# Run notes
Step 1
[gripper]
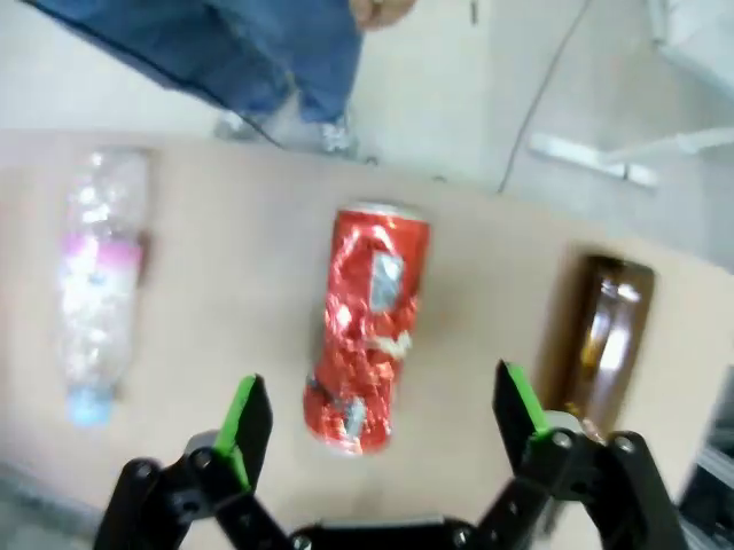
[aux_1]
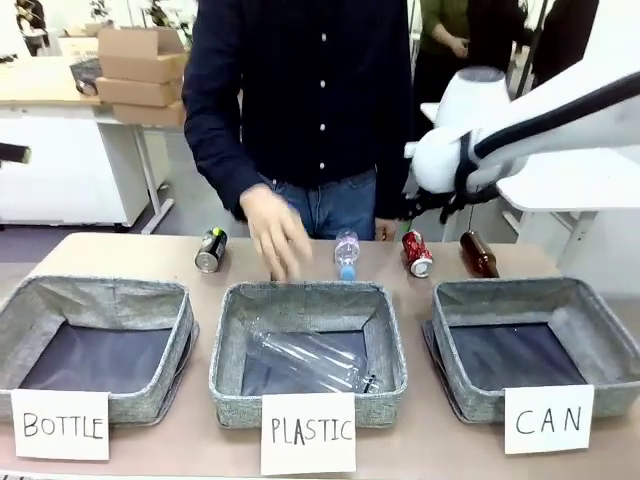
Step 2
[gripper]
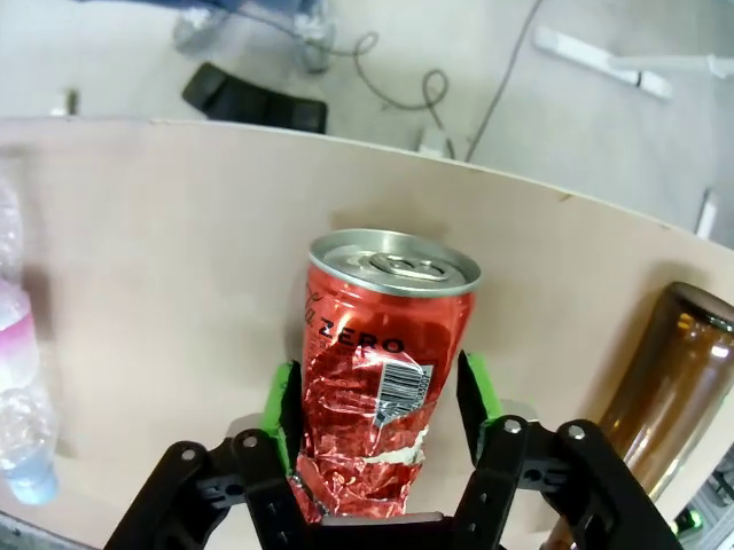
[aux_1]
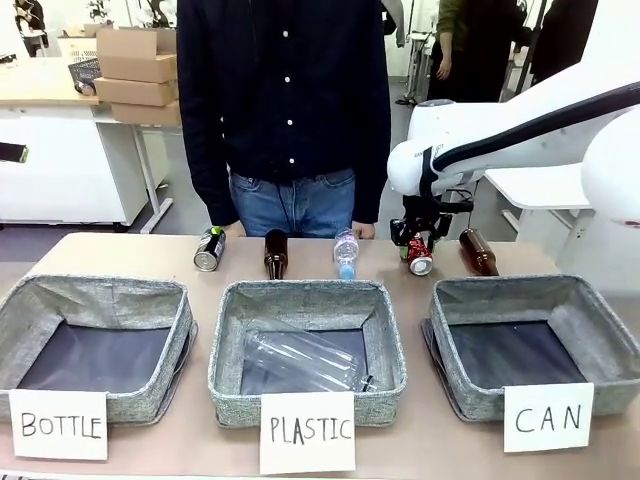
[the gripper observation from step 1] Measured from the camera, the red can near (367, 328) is 199 millimetres away.
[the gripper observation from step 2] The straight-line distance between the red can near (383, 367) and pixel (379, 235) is 44 millimetres.
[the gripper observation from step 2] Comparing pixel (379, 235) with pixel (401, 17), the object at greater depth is pixel (401, 17).
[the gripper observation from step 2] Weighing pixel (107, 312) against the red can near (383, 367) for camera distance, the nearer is the red can near (383, 367).
